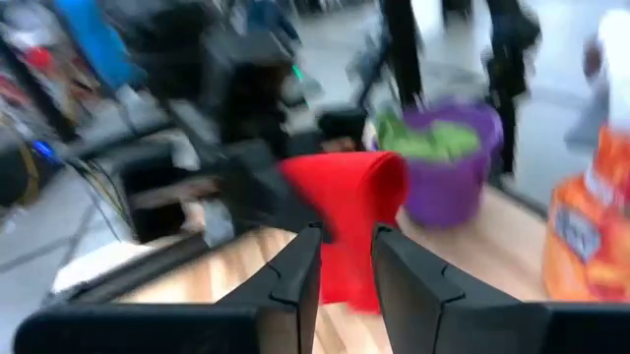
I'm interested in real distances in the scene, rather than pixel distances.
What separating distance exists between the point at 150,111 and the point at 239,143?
922 mm

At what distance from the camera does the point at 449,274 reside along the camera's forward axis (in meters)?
0.069

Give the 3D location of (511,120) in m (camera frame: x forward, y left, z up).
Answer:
(0.672, -0.411, 0.126)

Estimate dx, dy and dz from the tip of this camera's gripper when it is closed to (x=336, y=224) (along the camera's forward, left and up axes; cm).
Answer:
(5.6, 0.1, -0.4)

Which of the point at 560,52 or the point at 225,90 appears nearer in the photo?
the point at 225,90

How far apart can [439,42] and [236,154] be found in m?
4.106

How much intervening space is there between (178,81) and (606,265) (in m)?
0.354

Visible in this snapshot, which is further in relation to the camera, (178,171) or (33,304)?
(33,304)

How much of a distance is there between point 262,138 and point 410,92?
1.385ft

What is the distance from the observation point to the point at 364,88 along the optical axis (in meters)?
0.545

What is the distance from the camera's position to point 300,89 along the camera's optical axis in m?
0.985

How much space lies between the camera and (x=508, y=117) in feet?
2.193

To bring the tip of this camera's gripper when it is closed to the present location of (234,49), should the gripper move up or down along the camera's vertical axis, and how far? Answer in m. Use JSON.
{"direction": "up", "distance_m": 0.097}

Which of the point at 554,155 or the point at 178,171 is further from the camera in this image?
the point at 554,155

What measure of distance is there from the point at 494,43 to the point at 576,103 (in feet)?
6.193

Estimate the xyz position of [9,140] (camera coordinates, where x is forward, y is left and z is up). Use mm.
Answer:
(3443, 3362, 434)

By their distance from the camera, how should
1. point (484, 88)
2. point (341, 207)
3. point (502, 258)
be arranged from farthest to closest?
point (484, 88)
point (502, 258)
point (341, 207)

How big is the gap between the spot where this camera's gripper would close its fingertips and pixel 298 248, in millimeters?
30

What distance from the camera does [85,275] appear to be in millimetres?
596

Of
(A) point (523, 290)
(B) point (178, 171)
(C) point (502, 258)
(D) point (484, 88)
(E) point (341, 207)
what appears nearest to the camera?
(E) point (341, 207)

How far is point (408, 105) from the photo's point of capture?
576mm

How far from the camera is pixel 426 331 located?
0.065 metres

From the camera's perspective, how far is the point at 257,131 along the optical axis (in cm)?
21.8

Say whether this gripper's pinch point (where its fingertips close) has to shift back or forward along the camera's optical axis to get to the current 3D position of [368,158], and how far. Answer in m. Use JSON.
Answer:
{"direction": "forward", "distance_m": 0.036}

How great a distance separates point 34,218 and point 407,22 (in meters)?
3.906

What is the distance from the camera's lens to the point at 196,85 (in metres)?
0.246

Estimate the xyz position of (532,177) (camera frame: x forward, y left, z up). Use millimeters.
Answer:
(1623, -1099, 13)
